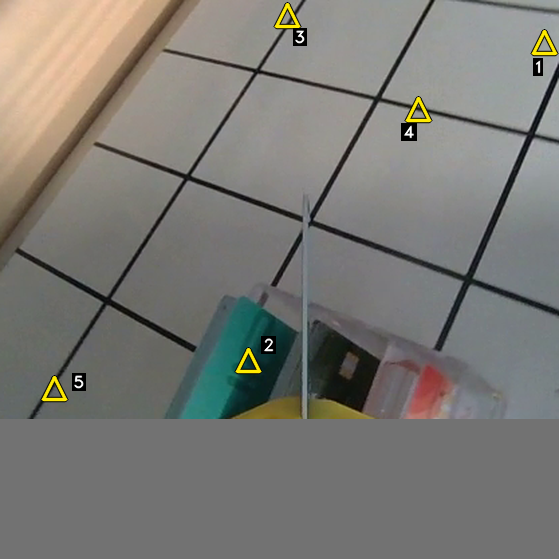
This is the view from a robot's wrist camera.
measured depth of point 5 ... 32.3 centimetres.
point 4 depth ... 34.5 centimetres.
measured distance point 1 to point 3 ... 19.1 centimetres.
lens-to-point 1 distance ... 34.1 centimetres.
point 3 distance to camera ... 42.7 centimetres.
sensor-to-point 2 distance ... 22.9 centimetres.
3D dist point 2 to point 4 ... 20.3 centimetres.
